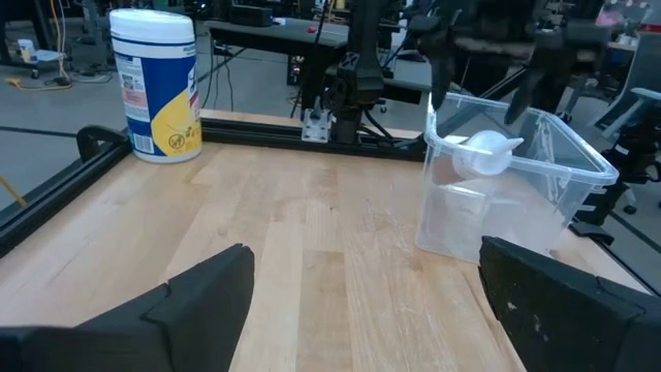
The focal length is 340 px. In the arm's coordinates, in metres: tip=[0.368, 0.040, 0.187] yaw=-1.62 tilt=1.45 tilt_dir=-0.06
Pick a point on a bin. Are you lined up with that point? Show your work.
Bin: at (516, 207)
Where the gripper would land if lowered vertically: below the picture
Offset right in the picture ≈ 0.199 m
Offset up in the picture ≈ 0.224 m
Picture right, in the arm's axes = (cos(yaw), sin(yaw)) = (cos(-1.62), sin(-1.62)) = (-0.049, -0.999)
Picture up, in the arm's axes = (-sin(yaw), cos(yaw)) = (0.999, -0.049)
Move = offset right · picture right + offset up · picture up = 0.199 · (-0.049, -0.999) + 0.224 · (0.999, -0.049) = (0.214, -0.210) m
Target = tip + move = (0.368, 0.040) + (0.214, -0.210) = (0.582, -0.170) m
Length of the move = √(0.214² + (-0.210)²) = 0.300 m
Lined up (within 0.02 m)? 0.300 ≥ 0.02, so no
